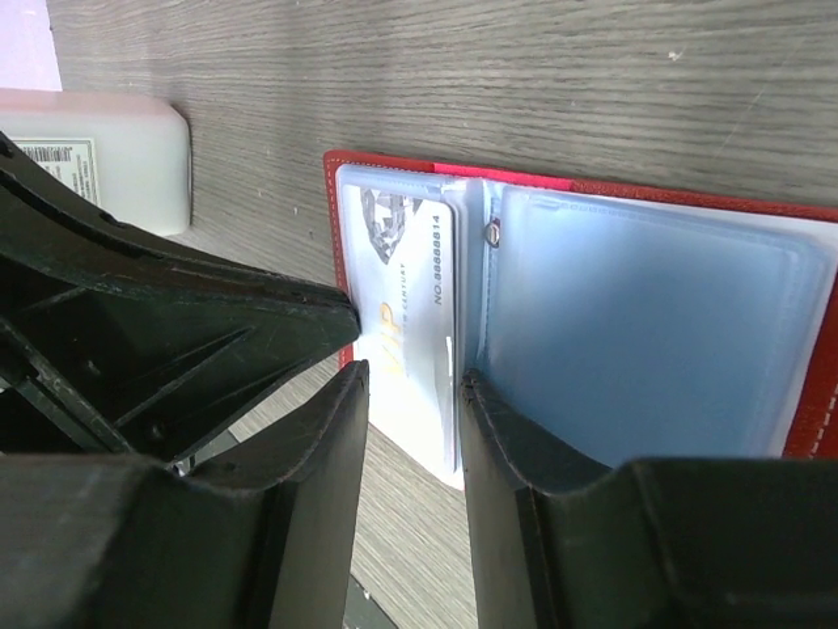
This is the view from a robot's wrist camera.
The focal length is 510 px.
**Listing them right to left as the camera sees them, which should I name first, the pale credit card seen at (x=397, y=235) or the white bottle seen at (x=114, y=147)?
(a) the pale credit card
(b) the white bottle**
a

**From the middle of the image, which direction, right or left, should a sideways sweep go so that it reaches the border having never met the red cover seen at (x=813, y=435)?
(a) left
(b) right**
a

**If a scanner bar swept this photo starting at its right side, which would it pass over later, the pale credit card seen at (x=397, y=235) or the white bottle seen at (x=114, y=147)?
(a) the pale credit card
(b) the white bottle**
b

